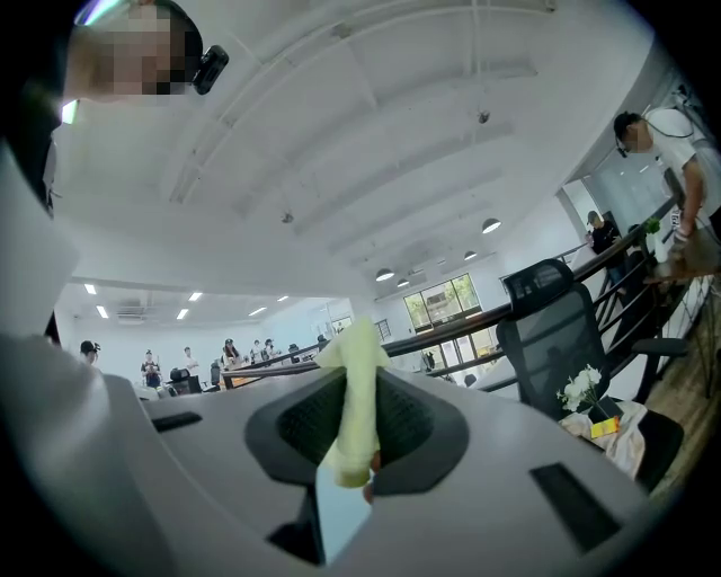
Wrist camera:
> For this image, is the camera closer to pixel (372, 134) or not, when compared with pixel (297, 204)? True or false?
true
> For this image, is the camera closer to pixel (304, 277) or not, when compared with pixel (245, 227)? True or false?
false
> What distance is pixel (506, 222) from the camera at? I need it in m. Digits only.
4.30
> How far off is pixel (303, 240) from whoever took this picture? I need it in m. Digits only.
4.22
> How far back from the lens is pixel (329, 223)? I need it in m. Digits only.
4.04
